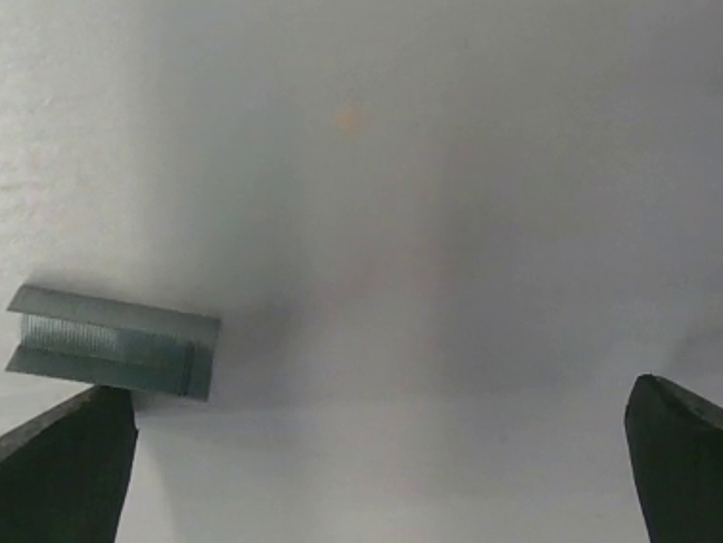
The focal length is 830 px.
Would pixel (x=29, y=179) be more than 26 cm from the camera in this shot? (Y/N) N
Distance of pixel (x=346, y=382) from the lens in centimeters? ~15.2 cm
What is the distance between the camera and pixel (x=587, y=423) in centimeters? ~16.0 cm
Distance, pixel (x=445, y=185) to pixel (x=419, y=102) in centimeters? ~1.5 cm
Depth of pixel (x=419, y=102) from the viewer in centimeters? ~12.6 cm
